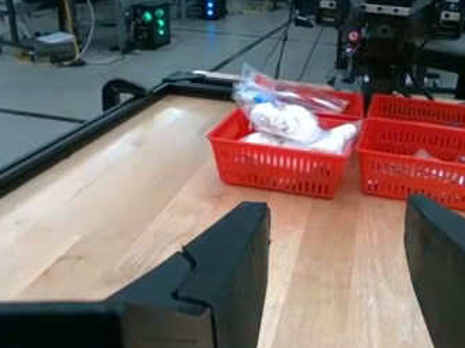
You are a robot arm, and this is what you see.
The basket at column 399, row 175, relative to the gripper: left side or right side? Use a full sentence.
To bring the tool in line with the basket at column 399, row 175, nudge it right.
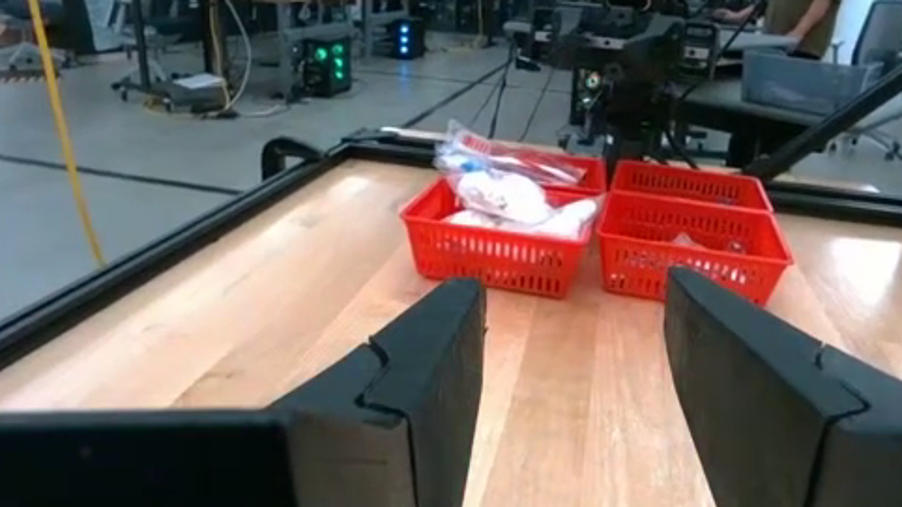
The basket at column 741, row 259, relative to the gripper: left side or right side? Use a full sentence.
To bring the tool in line with the basket at column 741, row 259, nudge it right.
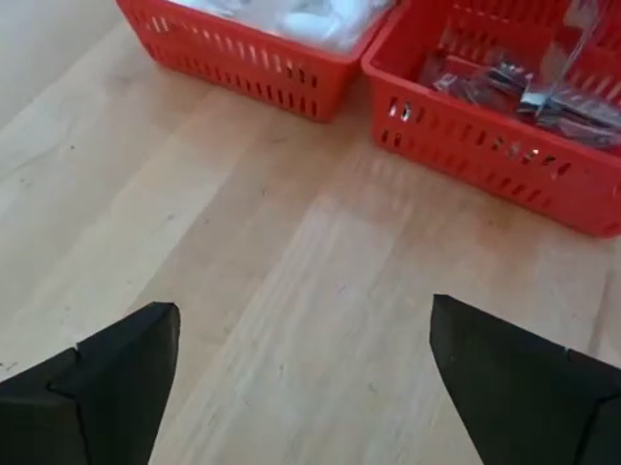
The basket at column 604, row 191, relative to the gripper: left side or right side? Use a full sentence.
To bring the tool in line with the basket at column 604, row 191, nudge it right.
